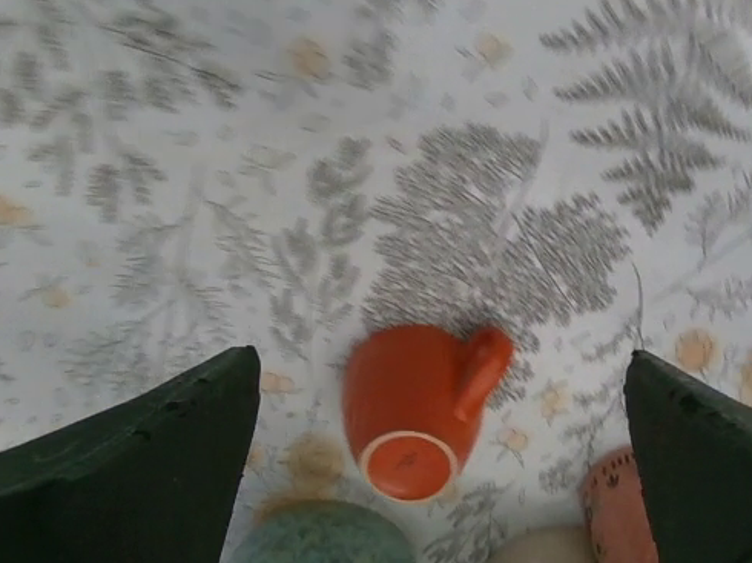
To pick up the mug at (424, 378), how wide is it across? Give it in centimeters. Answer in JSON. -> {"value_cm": 6.3}
